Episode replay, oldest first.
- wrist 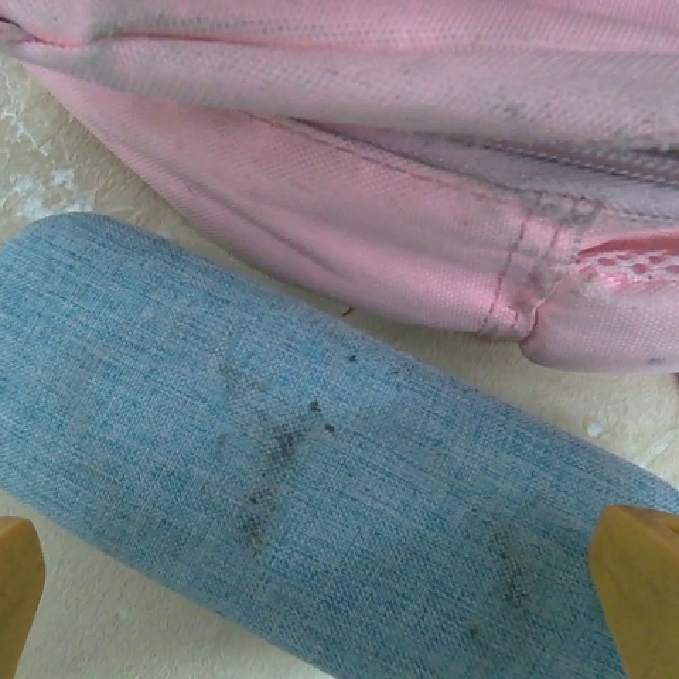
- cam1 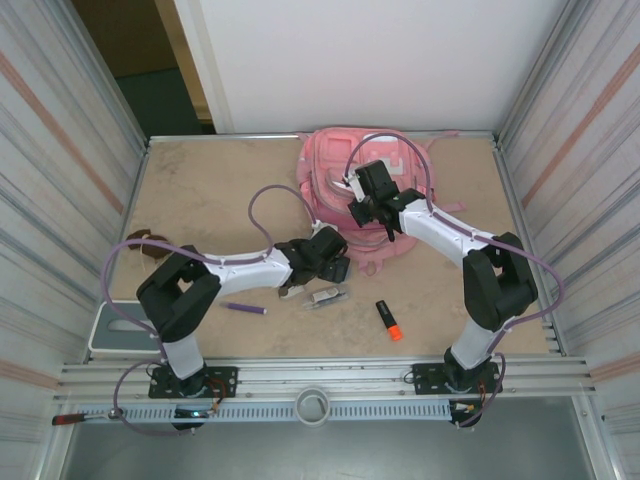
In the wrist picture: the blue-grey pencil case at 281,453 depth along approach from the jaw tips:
1.4 centimeters
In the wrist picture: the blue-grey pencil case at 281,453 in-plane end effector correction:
Left by 0.7 centimeters / up by 0.8 centimeters
